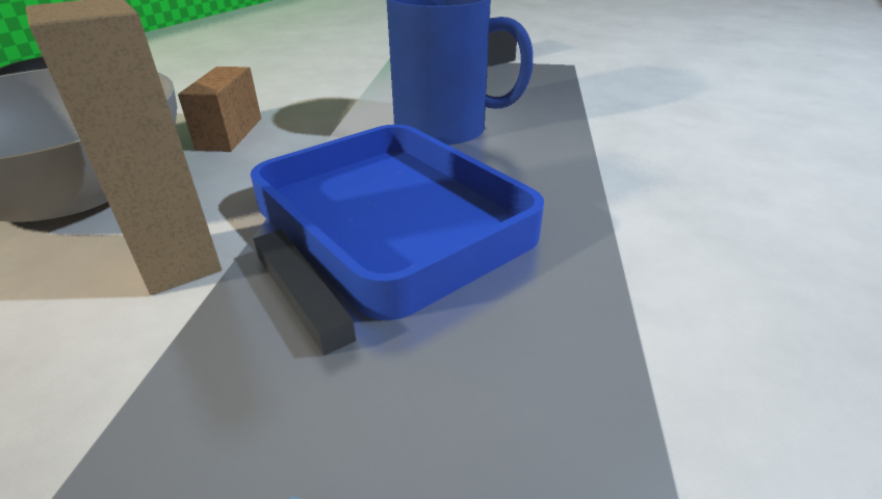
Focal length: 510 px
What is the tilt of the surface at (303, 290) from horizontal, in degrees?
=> 0
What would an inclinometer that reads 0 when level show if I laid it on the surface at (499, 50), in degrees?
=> 90
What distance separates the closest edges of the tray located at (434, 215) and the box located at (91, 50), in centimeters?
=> 3.9
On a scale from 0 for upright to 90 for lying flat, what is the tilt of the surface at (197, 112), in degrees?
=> 0
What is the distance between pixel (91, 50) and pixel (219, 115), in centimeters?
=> 19.5
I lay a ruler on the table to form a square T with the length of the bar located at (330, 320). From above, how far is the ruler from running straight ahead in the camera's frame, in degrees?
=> 55
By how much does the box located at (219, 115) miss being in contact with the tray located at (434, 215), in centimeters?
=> 8.6
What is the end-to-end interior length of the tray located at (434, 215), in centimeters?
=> 15.1
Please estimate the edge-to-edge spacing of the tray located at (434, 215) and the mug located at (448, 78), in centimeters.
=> 2.5
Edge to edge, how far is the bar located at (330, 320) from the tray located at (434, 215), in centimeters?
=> 0.5
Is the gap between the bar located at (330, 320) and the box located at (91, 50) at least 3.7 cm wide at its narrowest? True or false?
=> False
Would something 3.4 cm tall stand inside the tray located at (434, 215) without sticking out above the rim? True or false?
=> False
